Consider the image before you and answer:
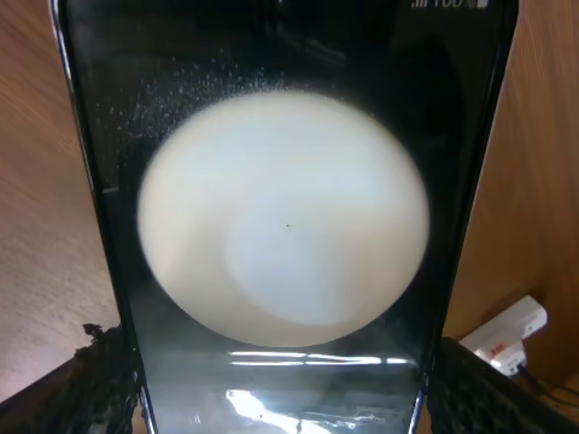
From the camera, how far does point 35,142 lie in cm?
24.4

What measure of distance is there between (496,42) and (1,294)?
355 millimetres

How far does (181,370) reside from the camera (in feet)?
0.297

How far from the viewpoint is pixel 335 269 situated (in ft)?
0.253

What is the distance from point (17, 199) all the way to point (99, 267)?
78mm

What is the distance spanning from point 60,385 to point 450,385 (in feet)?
0.251

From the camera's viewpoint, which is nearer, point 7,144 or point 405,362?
point 405,362

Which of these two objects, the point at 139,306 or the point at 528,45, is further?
the point at 528,45

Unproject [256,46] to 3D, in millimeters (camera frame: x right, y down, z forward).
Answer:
(-5, -28, 63)

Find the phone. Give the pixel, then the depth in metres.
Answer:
(288,229), 0.074 metres

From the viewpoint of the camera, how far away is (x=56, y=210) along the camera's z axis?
27.2 centimetres

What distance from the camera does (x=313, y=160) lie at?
69 millimetres

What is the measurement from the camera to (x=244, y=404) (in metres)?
0.096

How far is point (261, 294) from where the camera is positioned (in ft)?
0.262

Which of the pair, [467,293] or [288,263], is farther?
[467,293]

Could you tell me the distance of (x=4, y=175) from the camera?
0.249 m

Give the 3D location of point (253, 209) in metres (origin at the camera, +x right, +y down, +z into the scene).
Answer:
(-0.006, -0.001, 0.072)

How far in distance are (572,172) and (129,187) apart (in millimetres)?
493
